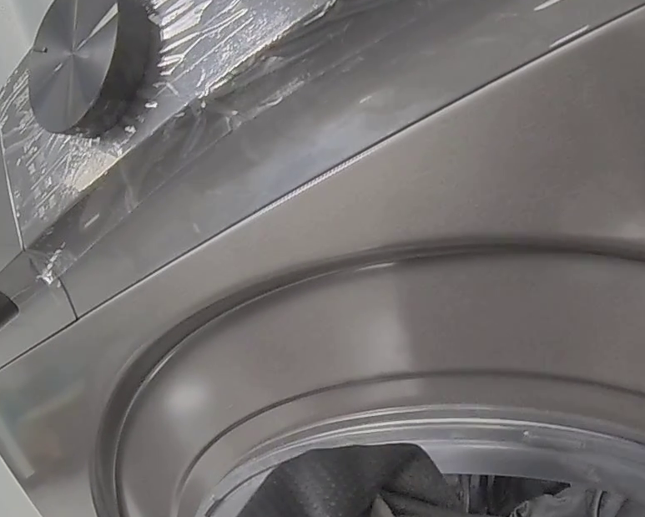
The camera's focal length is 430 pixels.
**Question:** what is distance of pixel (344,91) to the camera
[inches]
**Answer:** Depth: 4.6 inches.

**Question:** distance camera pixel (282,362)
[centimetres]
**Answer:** It's about 16.6 centimetres away.

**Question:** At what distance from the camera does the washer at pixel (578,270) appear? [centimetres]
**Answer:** Maybe 11.7 centimetres.

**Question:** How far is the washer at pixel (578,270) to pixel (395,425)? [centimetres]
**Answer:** They're about 8.4 centimetres apart.

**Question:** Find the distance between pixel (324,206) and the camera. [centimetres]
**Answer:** Approximately 13.0 centimetres.

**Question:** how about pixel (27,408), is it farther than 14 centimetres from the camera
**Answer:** yep

